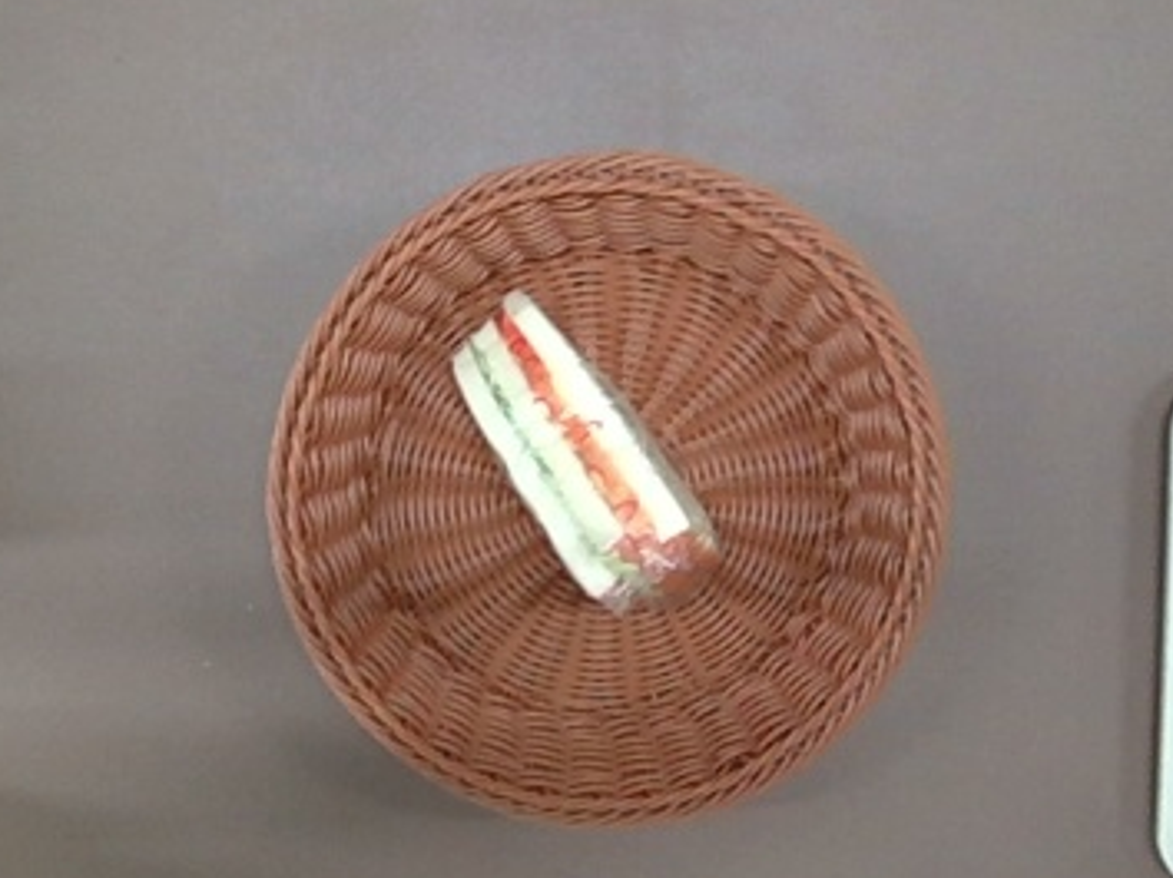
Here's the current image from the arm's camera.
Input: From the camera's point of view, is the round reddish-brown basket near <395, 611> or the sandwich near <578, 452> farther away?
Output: round reddish-brown basket
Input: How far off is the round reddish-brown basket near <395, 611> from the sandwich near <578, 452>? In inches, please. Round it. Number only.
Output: 6
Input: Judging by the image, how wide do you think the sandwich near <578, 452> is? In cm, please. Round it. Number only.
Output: 5
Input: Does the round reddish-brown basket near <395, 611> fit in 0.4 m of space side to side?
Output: yes
